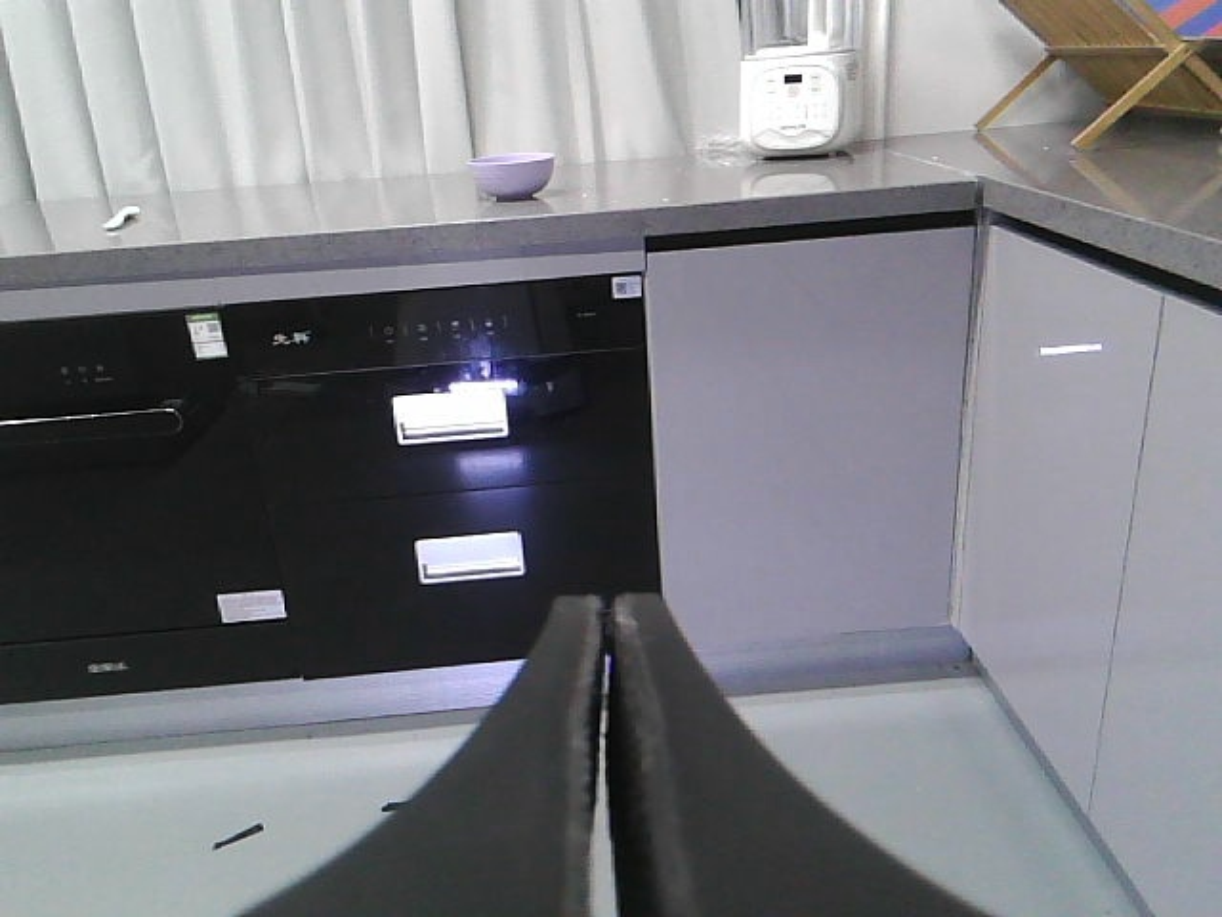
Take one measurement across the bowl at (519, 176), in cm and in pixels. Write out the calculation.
Physical size: about 11.7 cm
Opposite edges: (474, 176), (550, 176)
Apparent size = 550 - 474 = 76 px
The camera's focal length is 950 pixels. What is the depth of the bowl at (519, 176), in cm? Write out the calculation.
Distance from the camera = focal length * physical size / apparent size = 950 * 11.7 / 76 = 146.2 cm
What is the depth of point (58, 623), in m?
1.479
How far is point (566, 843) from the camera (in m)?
0.069
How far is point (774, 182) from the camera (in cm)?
140.8
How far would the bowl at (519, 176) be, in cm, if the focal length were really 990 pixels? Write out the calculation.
Distance from the camera = focal length * physical size / apparent size = 990 * 11.7 / 76 = 152.4 cm
